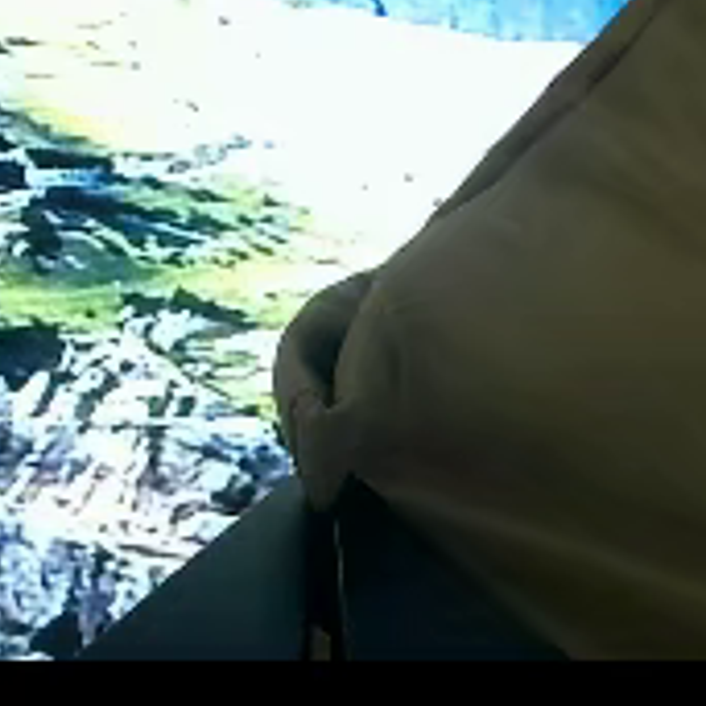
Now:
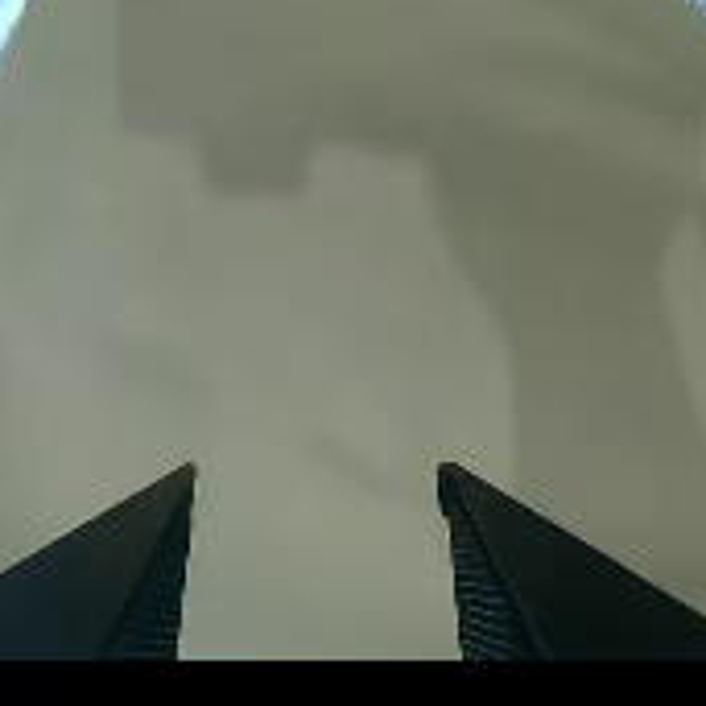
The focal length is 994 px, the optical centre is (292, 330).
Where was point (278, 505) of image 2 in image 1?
out of view
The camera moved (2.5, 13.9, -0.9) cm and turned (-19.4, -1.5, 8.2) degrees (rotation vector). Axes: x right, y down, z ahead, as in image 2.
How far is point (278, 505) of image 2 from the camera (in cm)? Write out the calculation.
Same point in image 1: out of view, so can't triangulate
Depth by eye ≈ 28.1 cm
